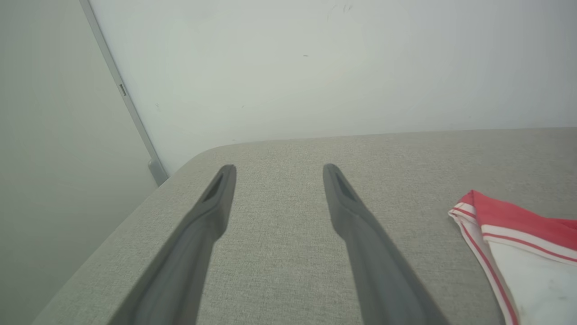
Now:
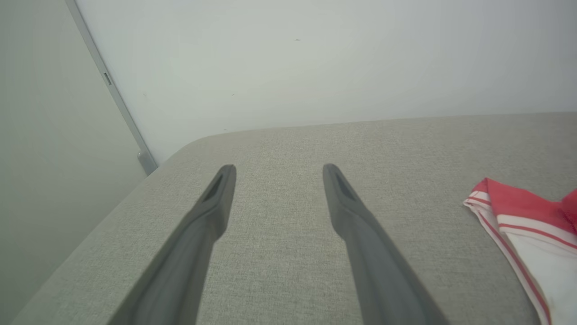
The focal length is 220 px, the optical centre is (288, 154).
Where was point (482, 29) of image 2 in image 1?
[485, 46]
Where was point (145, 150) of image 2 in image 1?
[155, 160]
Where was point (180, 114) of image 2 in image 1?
[191, 124]
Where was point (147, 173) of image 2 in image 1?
[158, 182]
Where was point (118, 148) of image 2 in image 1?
[130, 156]
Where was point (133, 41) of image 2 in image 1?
[148, 55]
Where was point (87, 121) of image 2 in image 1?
[102, 130]
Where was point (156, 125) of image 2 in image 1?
[167, 134]
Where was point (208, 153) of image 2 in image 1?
[219, 163]
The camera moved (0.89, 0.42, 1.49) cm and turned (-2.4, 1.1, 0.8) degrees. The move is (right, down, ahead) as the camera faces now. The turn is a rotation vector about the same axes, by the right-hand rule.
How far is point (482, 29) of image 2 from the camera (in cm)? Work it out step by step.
Same point in image 1: (485, 46)
Lens distortion: too large to triangulate
Depth ≈ 47.0 cm
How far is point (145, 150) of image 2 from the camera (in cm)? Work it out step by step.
Same point in image 1: (155, 160)
Lens distortion: small
Without the rotation = (155, 160) rotated by (2.4, -1.1, -0.8) degrees = (149, 153)
Disparity in x = 149 - 145 = 4 px, too small to triangulate
Depth ≈ 84.1 cm
